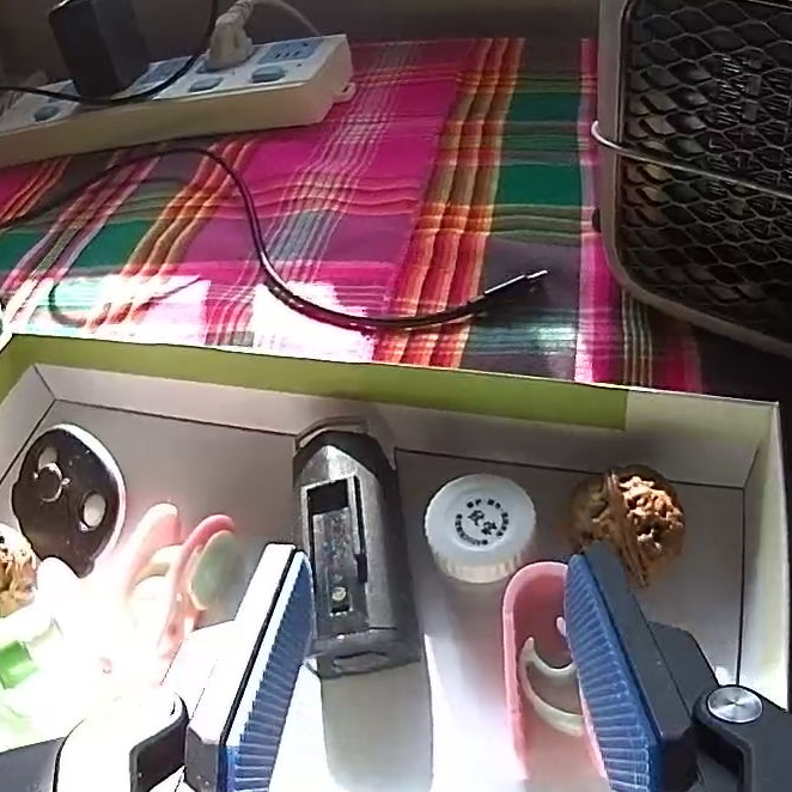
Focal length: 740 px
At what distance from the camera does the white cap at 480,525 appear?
Roughly 17.1 centimetres.

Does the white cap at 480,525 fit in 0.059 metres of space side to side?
yes

